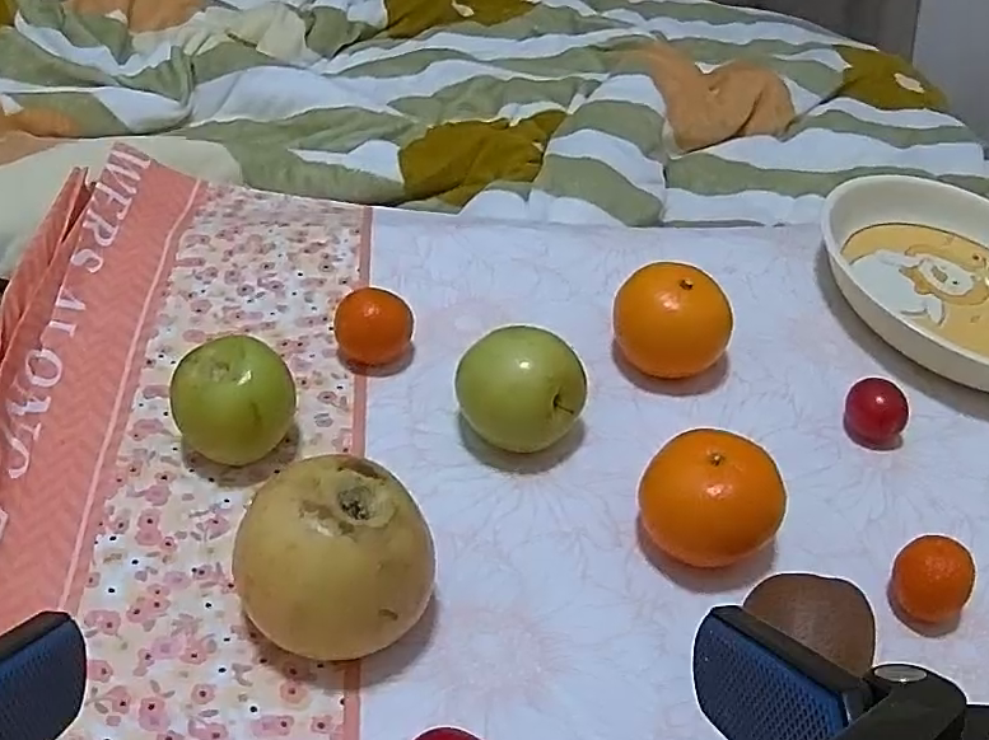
In this photo, the way the pear must go, left or right, to reach the bowl at <875, 313> is right.
Toward the bowl at <875, 313>, the pear must move in the image in this vertical direction: up.
Pushing the pear to the bowl at <875, 313> moves it, in depth from the camera, farther
